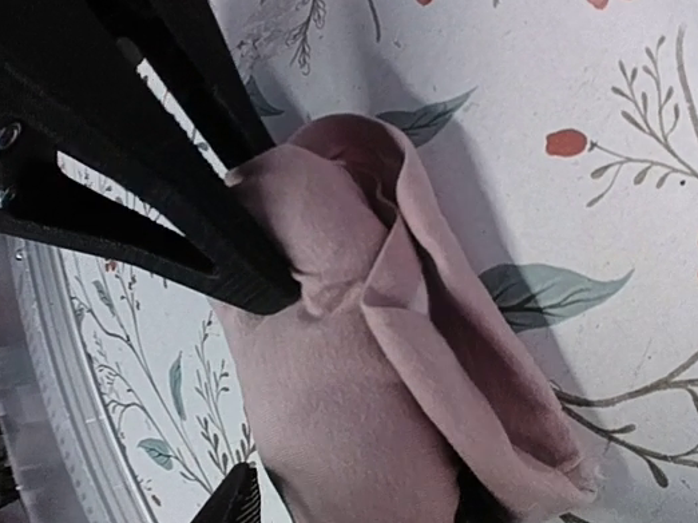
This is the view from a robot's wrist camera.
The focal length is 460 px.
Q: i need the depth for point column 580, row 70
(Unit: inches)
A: It's about 2.9 in away.
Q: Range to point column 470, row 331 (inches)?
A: About 3.3 in from the camera.
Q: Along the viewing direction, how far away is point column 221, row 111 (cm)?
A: 7.8 cm or so.
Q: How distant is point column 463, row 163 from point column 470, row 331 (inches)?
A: The distance is about 1.3 in.
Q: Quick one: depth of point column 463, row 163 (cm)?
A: It's about 9.1 cm away.
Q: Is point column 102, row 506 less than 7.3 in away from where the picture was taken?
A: no
